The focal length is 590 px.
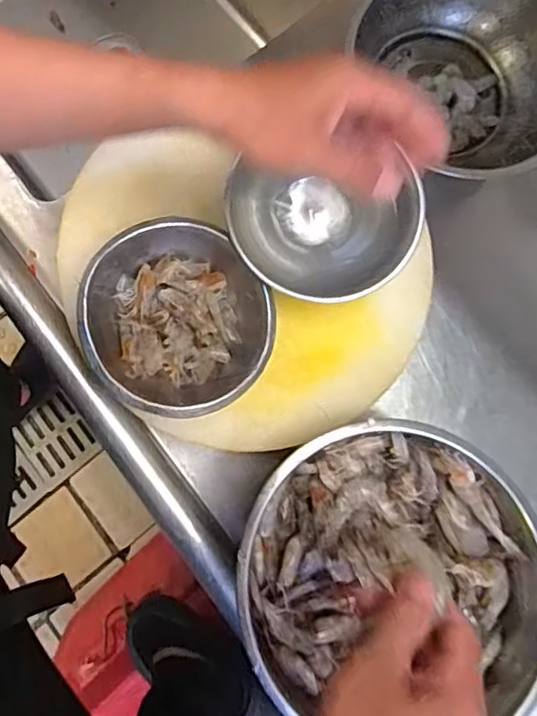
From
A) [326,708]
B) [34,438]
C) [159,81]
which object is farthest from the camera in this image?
[34,438]

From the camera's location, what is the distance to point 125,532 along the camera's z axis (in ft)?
4.551

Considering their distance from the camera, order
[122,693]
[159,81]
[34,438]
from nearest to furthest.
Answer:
1. [159,81]
2. [122,693]
3. [34,438]

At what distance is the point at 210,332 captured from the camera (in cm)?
54.8

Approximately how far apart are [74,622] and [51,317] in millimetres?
925

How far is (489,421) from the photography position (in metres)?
0.696

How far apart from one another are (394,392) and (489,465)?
14.7 cm

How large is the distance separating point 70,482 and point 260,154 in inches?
46.61

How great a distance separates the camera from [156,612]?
0.852 meters

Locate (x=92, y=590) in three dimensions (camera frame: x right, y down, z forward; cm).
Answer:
(-39.1, 48.4, 136.0)

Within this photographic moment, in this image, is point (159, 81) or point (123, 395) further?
point (123, 395)

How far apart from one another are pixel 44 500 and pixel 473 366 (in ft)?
3.387

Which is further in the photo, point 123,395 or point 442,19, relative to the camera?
point 442,19

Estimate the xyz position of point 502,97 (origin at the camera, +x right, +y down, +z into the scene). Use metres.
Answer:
(0.272, -0.308, 0.691)

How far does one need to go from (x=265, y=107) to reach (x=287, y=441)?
32.4cm

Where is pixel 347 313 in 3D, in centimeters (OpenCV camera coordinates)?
(7.2, -4.8, 58.7)

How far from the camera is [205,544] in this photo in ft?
2.039

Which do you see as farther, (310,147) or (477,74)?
(477,74)

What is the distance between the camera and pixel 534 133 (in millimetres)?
633

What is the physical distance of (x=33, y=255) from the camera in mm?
610

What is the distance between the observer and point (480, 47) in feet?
2.166

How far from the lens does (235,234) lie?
0.539 meters

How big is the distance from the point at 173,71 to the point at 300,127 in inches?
3.32
